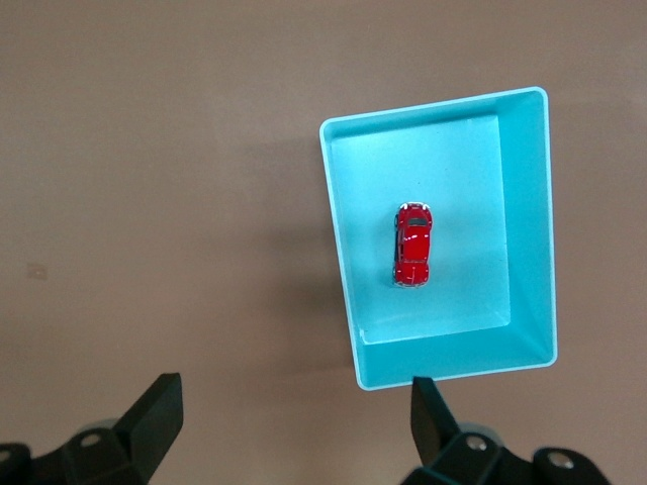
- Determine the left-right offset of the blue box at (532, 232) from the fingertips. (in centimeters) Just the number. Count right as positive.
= +26.1
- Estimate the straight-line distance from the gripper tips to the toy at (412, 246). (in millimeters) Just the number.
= 362
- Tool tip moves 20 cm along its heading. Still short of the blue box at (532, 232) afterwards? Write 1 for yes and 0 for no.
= 1
